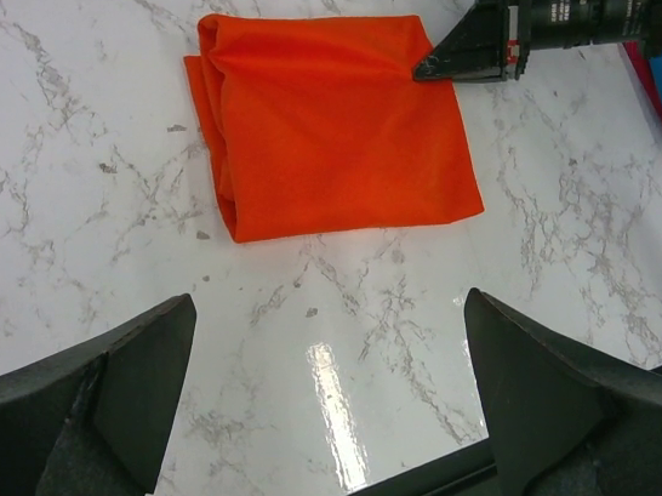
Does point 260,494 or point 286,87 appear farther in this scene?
point 286,87

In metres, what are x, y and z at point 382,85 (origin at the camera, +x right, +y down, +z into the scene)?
(0.048, -0.151, 0.441)

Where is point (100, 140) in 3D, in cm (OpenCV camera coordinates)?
(-17.7, -8.3, 36.2)

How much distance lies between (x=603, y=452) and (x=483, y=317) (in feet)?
0.200

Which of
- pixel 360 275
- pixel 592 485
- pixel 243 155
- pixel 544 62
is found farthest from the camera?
pixel 544 62

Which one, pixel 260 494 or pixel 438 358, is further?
pixel 438 358

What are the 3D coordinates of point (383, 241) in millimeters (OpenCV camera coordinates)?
(46, -5, 416)

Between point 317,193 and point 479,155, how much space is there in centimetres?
18.6

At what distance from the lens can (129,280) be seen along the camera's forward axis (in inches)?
13.55

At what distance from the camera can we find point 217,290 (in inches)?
14.27

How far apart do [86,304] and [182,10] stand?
26.3 cm

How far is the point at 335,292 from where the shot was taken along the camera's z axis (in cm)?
39.1

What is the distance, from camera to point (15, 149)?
34.1 centimetres

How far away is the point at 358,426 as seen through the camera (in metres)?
0.371

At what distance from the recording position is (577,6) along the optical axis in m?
0.387

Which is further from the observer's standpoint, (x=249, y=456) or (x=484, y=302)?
(x=249, y=456)

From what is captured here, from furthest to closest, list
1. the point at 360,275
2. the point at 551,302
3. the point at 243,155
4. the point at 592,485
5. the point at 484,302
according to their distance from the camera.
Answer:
1. the point at 551,302
2. the point at 360,275
3. the point at 243,155
4. the point at 484,302
5. the point at 592,485

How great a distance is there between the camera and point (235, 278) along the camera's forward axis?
369 millimetres

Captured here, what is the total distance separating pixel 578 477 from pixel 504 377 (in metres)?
0.036

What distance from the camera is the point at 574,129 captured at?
1.724 feet

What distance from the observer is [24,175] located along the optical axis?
1.113ft

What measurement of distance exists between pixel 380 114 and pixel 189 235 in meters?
0.202

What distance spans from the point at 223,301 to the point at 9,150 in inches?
7.43
